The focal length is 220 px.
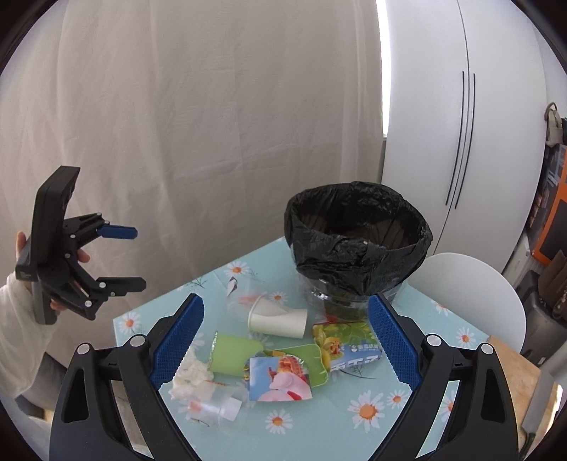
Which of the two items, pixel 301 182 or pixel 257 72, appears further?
pixel 301 182

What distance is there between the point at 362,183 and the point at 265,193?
1.370 ft

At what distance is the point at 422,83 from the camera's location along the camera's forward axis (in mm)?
791

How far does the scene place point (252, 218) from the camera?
0.784m

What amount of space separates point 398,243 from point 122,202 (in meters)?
0.682

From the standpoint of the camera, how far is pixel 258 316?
1.062 feet

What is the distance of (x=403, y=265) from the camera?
0.262 metres

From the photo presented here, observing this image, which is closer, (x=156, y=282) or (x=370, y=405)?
(x=370, y=405)

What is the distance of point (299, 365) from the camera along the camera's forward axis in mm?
254

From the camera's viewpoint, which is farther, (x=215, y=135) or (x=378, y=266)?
(x=215, y=135)

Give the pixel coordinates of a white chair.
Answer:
[471,294]

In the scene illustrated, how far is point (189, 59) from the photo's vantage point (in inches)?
15.80

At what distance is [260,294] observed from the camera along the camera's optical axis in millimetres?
443

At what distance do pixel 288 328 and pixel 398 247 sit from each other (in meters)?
0.273

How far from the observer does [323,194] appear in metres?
0.435

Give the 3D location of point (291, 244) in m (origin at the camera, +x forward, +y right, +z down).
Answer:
(0.377, 0.015, 0.015)

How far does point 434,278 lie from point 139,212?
0.794 metres

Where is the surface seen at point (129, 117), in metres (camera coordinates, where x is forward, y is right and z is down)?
(0.385, -0.384, -0.295)
